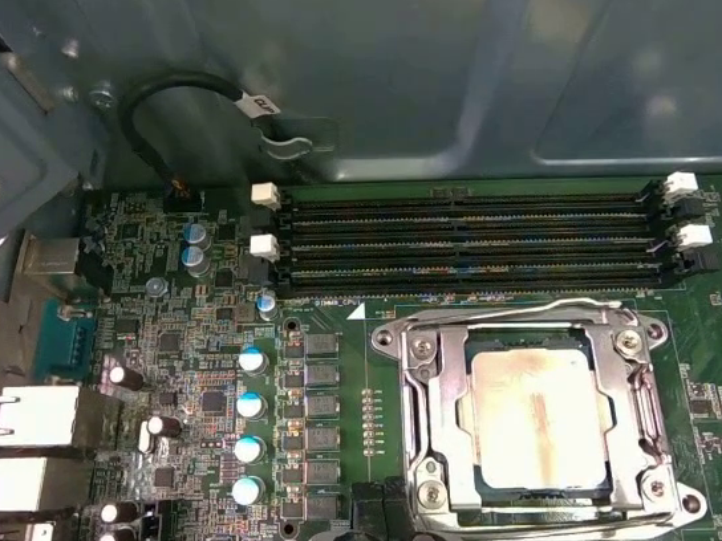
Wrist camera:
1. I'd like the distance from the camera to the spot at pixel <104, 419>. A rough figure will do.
~17 centimetres
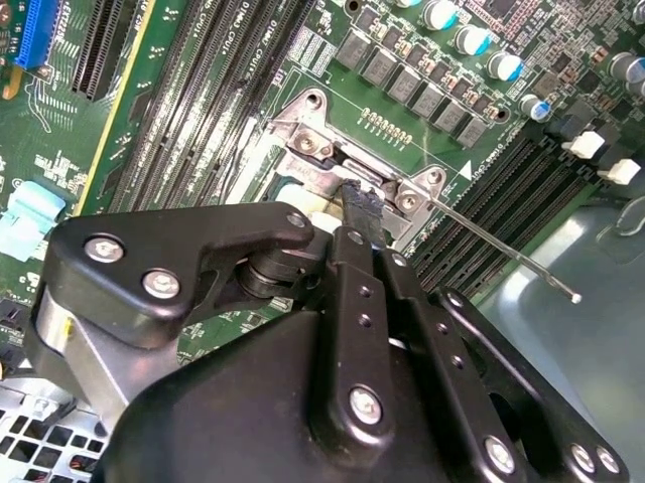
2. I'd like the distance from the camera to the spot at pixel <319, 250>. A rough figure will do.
~12 centimetres
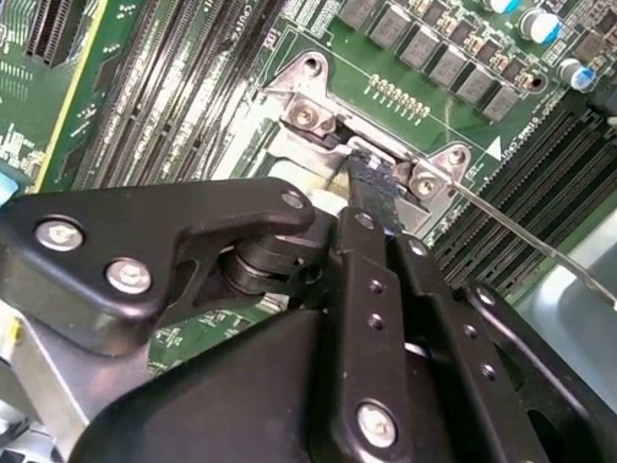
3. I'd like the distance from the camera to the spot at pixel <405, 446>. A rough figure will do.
~6 centimetres
